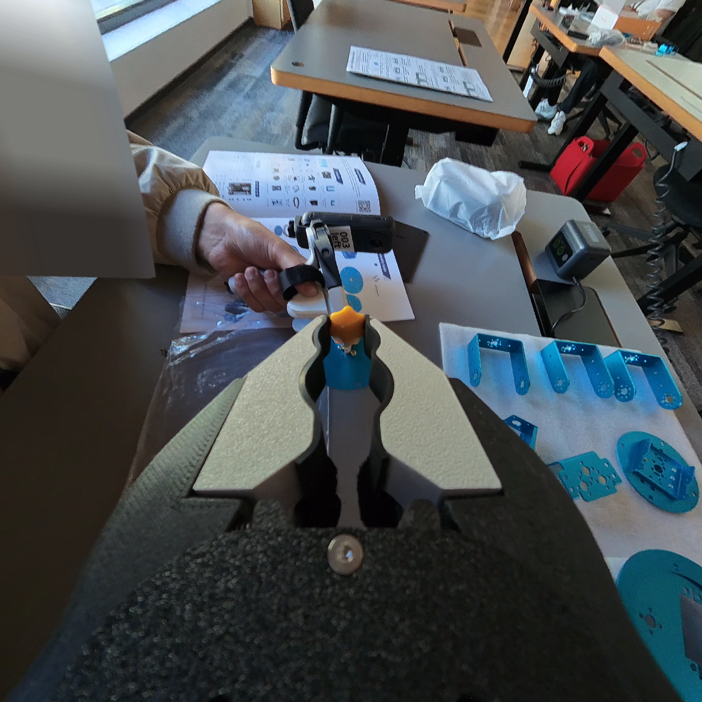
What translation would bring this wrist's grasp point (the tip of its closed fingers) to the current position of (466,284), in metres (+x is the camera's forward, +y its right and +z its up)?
(0.284, 0.172, 0.084)

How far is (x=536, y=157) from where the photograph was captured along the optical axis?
2467 millimetres

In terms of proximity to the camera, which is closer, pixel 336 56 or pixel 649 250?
pixel 336 56

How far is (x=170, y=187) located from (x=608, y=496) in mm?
574

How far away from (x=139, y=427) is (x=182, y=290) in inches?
6.89

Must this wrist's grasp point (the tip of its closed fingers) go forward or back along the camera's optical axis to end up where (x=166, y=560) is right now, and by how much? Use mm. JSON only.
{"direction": "back", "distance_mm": 100}

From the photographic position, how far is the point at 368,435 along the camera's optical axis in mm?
299

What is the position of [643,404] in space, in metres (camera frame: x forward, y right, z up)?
(0.352, 0.350, -0.064)

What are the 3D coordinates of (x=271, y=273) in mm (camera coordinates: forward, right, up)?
(311, -83, 82)

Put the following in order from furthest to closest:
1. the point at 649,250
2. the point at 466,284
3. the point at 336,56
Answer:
1. the point at 649,250
2. the point at 336,56
3. the point at 466,284

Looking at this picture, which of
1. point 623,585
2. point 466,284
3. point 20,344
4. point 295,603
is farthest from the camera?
point 466,284

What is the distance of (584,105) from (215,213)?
13.604 feet

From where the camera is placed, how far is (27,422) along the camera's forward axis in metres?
0.268

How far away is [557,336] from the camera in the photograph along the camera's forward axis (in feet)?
1.316

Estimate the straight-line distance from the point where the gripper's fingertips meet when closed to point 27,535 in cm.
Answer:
30.3

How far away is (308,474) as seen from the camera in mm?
71

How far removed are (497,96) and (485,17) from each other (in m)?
6.444

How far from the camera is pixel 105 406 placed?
0.284 meters

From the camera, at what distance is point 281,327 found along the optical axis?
356 mm

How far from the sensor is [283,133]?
220.5 centimetres

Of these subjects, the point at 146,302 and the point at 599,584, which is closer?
the point at 599,584

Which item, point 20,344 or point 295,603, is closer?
point 295,603

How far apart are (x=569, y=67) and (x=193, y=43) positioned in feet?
9.561

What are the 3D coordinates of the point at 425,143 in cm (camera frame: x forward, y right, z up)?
(237.2, 59.6, 166.8)

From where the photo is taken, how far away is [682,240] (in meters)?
1.603

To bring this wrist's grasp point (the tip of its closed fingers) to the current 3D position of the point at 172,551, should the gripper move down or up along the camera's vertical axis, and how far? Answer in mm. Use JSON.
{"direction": "down", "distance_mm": 52}

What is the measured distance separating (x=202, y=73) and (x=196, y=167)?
3.332 meters
